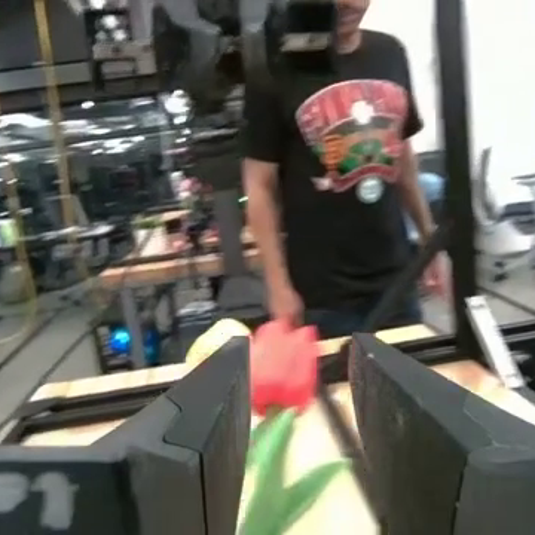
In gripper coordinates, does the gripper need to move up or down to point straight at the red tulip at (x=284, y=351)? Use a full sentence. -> For pointing at the red tulip at (x=284, y=351), the required vertical shift in the gripper's own frame is down.
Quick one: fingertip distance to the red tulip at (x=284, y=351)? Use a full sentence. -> Right now, the red tulip at (x=284, y=351) is 121 millimetres from the gripper tips.
